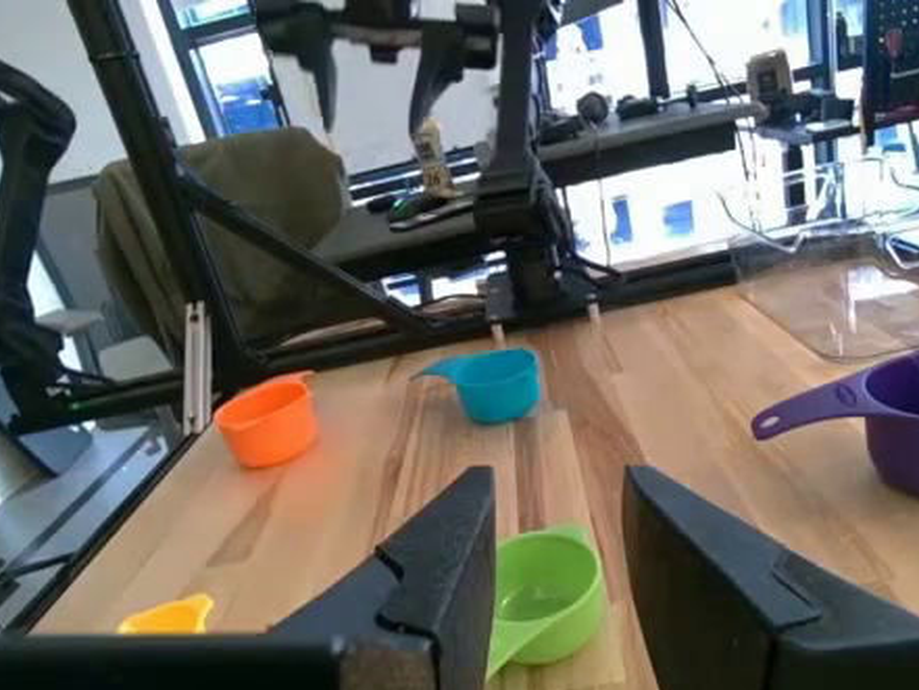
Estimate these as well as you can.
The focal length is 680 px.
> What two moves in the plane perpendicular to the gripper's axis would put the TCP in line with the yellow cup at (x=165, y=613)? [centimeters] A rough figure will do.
It's 20 centimeters to the left and 20 centimeters down in the gripper's frame.
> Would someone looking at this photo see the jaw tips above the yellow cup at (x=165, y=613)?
Yes.
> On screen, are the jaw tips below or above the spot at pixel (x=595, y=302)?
The jaw tips appear below the spot at pixel (x=595, y=302) in the photo.
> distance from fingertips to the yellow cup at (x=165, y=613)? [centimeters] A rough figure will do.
The gap is 35 centimeters.
